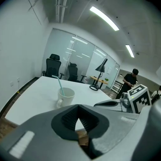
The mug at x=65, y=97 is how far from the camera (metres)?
Around 0.210 m.
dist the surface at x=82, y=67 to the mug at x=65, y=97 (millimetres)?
Looks like 2141 mm.
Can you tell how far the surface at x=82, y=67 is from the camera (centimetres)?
Depth: 222.5 cm.
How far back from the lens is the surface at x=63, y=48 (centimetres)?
Approximately 168.9 cm.
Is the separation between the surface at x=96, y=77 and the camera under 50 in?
No
